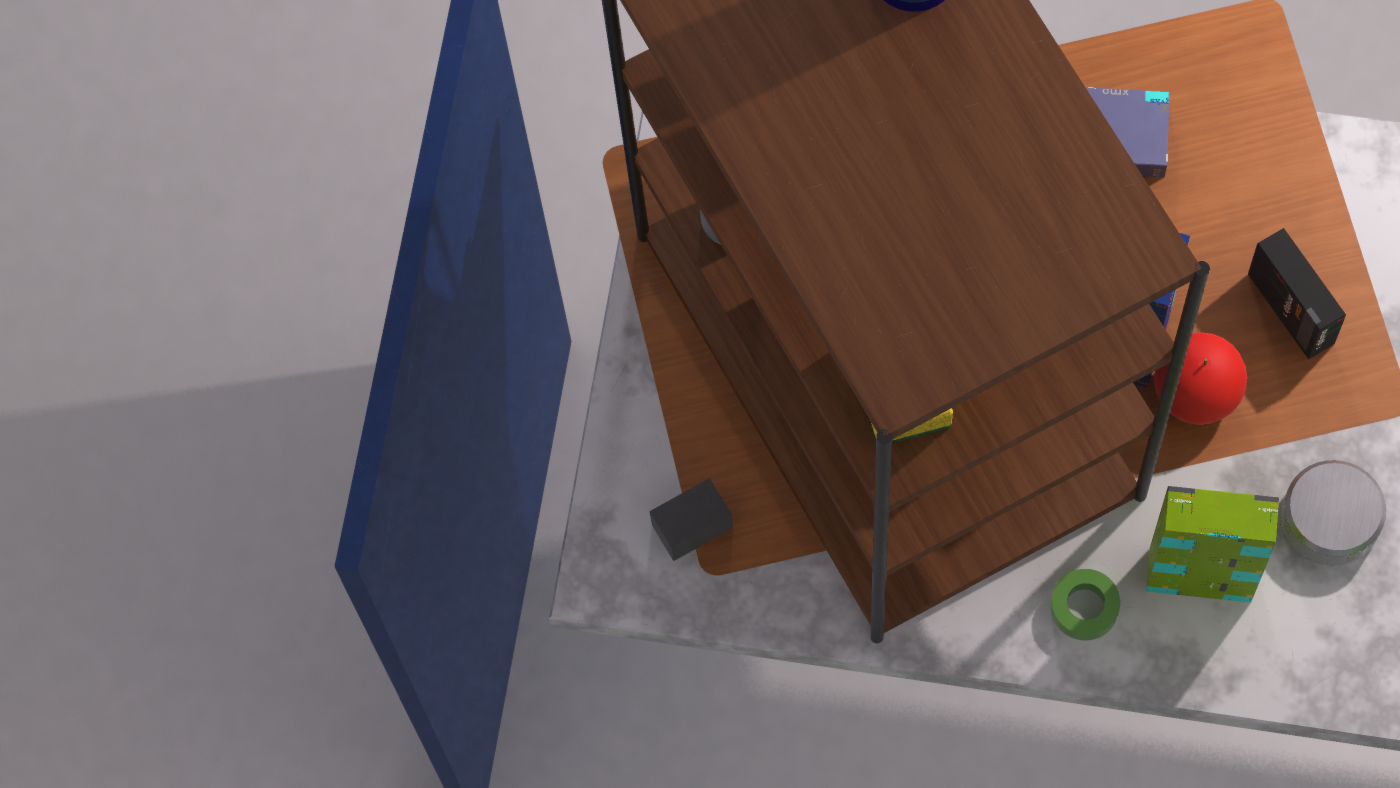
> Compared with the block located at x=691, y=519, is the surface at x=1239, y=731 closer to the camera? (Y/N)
N
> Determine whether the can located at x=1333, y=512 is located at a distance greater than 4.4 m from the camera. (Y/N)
N
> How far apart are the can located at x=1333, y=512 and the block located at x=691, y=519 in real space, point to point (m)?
Approx. 0.54 m
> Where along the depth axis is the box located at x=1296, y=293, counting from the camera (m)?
Approx. 2.86 m
